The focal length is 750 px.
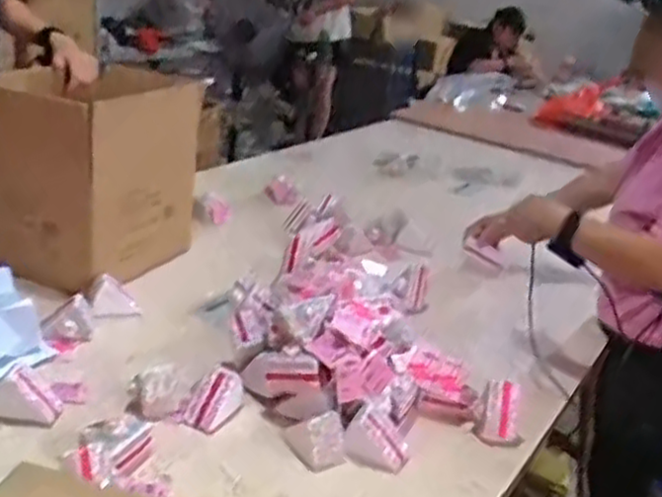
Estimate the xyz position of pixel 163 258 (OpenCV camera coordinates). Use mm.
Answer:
(-331, 19, 1468)

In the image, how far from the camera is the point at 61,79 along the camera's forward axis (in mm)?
1441

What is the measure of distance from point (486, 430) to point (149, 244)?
0.714 meters

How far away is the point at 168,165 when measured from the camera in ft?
4.643

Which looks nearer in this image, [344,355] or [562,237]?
[344,355]

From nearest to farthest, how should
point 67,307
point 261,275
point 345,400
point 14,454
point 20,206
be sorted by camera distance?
1. point 14,454
2. point 345,400
3. point 67,307
4. point 20,206
5. point 261,275

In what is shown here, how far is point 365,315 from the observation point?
1.110 metres

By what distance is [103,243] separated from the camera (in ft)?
4.315

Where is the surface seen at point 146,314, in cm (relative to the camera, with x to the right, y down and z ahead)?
(-31.8, 11.4, 128.2)

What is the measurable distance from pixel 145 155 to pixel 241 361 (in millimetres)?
441

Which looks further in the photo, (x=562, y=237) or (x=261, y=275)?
(x=261, y=275)

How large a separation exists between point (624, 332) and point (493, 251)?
350mm

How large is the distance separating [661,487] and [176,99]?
108.7cm

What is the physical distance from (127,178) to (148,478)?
1.865ft

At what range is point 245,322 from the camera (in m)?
1.170

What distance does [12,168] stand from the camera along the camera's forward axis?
1.282 m

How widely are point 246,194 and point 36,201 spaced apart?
1.196 metres

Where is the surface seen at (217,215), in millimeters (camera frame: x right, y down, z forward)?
(-261, -75, 1714)

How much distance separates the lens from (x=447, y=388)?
1.122m

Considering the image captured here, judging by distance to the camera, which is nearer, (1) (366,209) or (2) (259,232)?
(2) (259,232)

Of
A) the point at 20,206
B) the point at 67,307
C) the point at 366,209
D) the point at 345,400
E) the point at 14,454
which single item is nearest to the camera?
the point at 14,454

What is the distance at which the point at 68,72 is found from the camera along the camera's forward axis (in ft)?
4.749

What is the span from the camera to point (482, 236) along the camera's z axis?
1639mm
